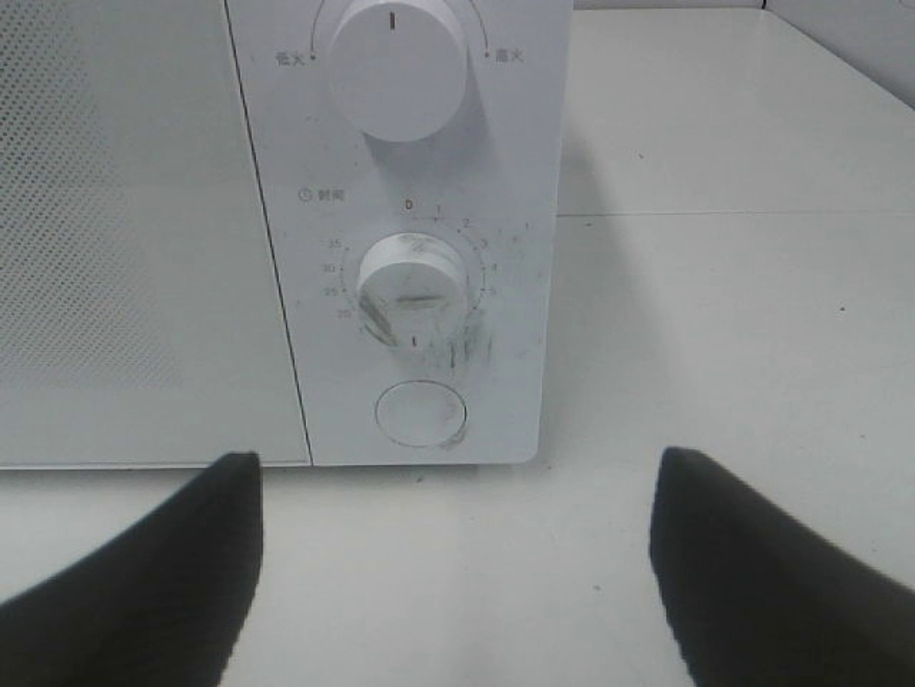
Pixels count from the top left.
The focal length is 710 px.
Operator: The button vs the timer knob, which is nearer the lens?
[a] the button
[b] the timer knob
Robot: [b]
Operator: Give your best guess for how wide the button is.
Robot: 1.4 in
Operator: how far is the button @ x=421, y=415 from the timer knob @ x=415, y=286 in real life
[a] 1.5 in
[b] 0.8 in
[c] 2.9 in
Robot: [c]
